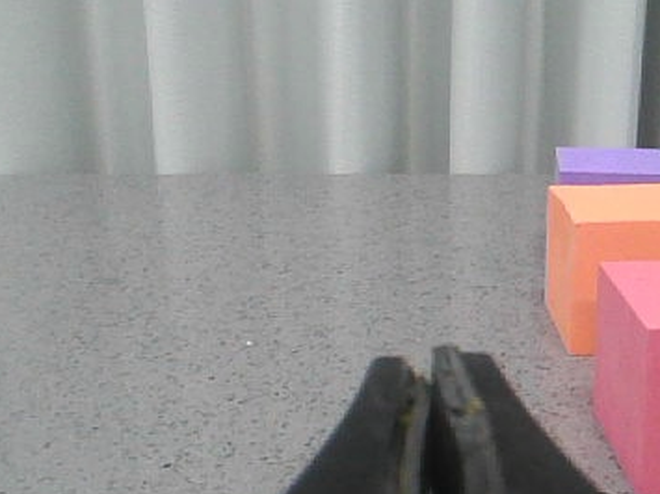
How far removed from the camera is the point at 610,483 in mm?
302

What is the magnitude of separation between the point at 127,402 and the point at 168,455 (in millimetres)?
49

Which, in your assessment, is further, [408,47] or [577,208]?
[408,47]

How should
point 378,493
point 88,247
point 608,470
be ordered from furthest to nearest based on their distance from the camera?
point 88,247 > point 608,470 > point 378,493

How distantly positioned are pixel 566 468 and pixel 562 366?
1.027ft

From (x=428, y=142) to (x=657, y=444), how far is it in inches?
18.44

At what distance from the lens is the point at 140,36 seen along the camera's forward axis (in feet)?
2.376

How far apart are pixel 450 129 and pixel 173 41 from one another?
22.0 cm

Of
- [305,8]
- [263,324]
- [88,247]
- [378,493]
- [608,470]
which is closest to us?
[378,493]

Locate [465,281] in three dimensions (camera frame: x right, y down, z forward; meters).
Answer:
(0.072, 0.018, 0.482)

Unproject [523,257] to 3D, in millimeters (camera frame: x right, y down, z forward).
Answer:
(111, 6, 516)

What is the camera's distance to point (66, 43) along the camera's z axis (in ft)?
2.414

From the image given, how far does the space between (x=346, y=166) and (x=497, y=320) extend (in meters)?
0.308

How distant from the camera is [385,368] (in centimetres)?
10.9

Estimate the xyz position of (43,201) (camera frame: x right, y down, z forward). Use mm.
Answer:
(-198, -33, 665)

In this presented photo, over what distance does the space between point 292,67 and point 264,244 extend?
8.50 inches

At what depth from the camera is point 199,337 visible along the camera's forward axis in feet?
1.412

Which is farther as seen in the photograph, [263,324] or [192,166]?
[192,166]

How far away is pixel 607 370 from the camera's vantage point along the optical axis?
0.323 metres

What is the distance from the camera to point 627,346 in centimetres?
29.7

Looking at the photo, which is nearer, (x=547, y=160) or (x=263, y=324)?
(x=263, y=324)

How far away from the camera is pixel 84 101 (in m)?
0.757

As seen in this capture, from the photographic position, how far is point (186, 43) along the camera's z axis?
703mm
